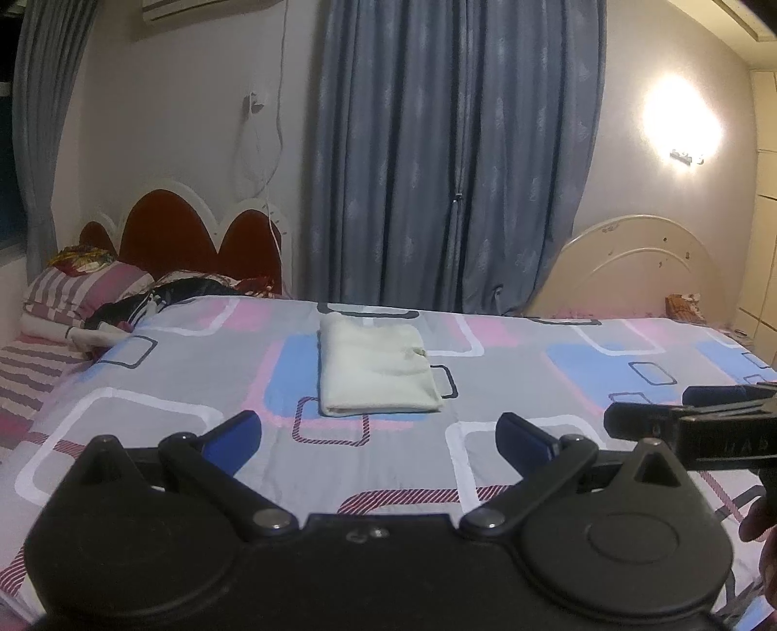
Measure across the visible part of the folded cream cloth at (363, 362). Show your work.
Real size ≈ 20.6 cm
Edge pixels: (319, 365), (428, 359)
Size in the image = √((428 − 319)² + (365 − 359)²) = 109 px
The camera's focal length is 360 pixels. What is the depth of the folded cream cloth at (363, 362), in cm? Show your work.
Depth = focal length × real size ÷ size in the image = 360 × 20.6 ÷ 109 = 68.0 cm
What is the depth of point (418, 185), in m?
1.56
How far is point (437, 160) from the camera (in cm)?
152.0
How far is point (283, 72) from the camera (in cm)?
135.7
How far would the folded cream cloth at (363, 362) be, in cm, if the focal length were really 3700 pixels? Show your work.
Depth = focal length × real size ÷ size in the image = 3700 × 20.6 ÷ 109 = 699.3 cm
